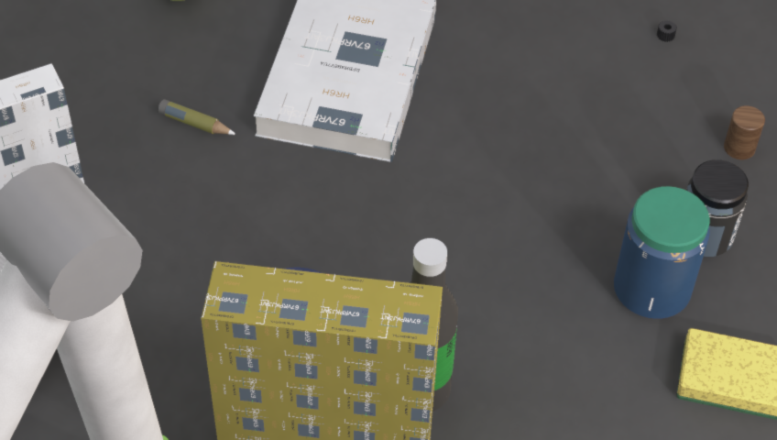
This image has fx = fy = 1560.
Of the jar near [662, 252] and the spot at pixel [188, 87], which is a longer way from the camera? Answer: The spot at pixel [188, 87].
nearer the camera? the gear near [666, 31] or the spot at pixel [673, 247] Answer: The spot at pixel [673, 247].
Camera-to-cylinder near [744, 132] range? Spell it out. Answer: One hundred seventy-three centimetres.
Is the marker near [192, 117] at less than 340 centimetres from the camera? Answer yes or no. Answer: Yes.
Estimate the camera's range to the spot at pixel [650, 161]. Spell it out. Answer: One hundred seventy-six centimetres.
